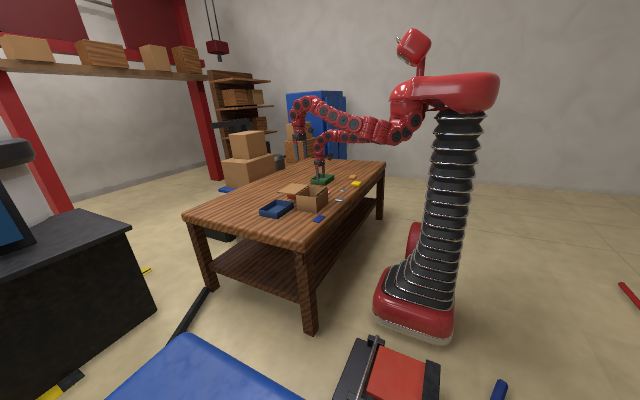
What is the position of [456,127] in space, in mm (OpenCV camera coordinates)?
(619, -329, 1074)

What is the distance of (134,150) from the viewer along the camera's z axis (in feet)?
17.639

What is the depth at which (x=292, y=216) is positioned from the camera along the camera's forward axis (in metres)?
1.612

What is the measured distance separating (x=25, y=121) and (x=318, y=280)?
3869mm

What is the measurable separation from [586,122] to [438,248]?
3838mm

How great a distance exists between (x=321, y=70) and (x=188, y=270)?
13.825ft

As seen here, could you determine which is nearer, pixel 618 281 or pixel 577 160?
pixel 618 281

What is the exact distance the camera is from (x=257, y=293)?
2012 millimetres

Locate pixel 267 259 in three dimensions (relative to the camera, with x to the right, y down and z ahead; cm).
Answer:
(-43.9, 49.8, 198.1)

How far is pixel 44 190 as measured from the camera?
303.8cm

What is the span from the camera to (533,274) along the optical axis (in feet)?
6.626

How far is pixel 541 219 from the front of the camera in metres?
2.860

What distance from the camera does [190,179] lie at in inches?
217.86

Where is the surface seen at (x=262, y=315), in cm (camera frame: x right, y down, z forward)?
(-43.6, 87.6, 179.6)

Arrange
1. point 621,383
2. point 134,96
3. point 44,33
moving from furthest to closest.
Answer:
point 134,96 → point 44,33 → point 621,383

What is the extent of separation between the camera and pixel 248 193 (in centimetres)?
210.1

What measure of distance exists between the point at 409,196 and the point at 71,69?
4.768 metres

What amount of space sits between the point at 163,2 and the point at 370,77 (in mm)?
3696

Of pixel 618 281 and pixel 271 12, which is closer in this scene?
pixel 618 281

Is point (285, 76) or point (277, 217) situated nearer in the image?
point (277, 217)

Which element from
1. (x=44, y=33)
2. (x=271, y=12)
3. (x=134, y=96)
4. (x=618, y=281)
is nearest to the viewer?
(x=618, y=281)

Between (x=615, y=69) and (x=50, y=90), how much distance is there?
8.525 m

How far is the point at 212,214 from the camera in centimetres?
172.5
